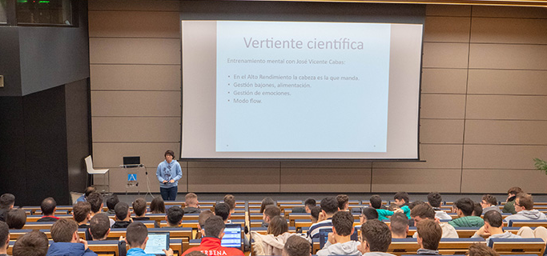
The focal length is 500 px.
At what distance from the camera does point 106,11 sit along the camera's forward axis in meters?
10.1

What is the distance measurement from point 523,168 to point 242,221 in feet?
25.0

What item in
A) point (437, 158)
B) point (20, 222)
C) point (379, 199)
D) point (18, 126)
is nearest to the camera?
point (20, 222)

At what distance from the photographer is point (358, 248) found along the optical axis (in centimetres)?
373

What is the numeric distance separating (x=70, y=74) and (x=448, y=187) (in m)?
7.97

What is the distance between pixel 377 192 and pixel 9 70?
290 inches

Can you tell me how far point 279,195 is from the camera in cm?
1069

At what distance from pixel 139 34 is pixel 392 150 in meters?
5.68

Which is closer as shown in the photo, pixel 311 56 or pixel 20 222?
pixel 20 222

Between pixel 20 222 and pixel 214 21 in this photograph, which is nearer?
pixel 20 222

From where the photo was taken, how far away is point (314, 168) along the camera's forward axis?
10668mm

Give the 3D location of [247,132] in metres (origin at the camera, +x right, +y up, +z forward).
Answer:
(-0.52, -0.09, 10.21)

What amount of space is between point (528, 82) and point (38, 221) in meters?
9.65

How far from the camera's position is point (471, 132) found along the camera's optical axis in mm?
10743

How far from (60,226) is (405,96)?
7.84 meters

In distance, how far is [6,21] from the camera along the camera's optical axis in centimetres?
708

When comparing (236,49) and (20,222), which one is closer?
(20,222)

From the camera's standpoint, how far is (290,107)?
10.2m

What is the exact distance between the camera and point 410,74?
33.5 ft

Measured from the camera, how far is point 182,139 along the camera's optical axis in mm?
10135

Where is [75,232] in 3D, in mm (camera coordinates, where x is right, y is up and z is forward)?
(-1537, -812, 3918)

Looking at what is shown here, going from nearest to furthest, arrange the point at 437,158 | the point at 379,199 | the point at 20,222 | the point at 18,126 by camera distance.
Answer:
1. the point at 20,222
2. the point at 379,199
3. the point at 18,126
4. the point at 437,158

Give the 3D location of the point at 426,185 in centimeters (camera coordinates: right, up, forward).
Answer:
(330, -124, 1087)
